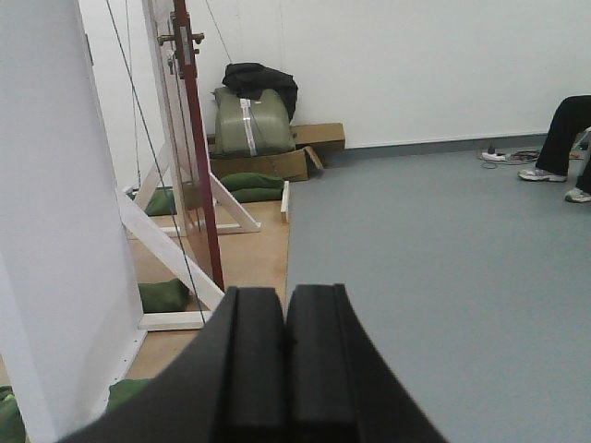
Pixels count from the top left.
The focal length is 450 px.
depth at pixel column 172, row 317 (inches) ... 69.1
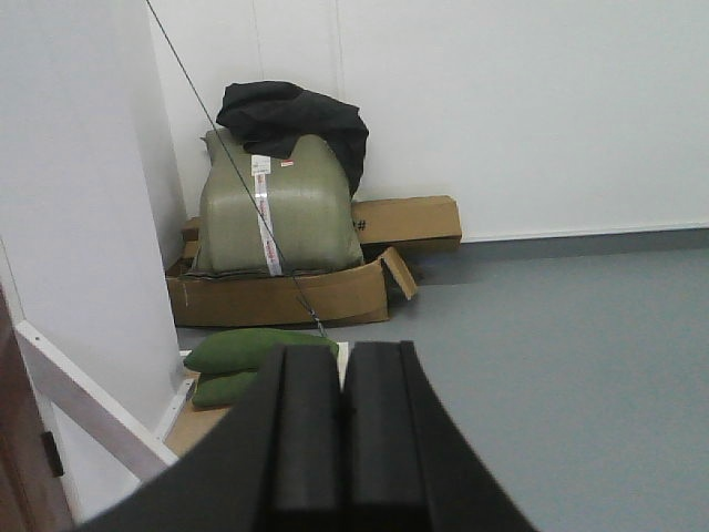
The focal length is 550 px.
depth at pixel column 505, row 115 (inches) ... 93.0
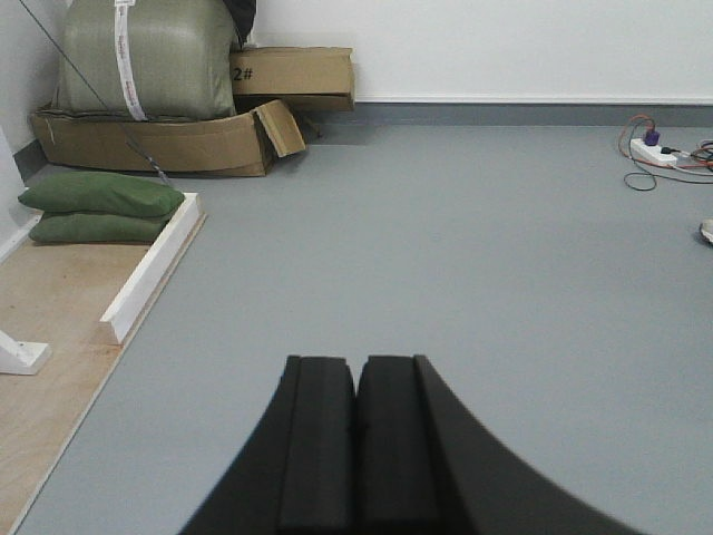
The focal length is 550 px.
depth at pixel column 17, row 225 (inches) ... 72.1
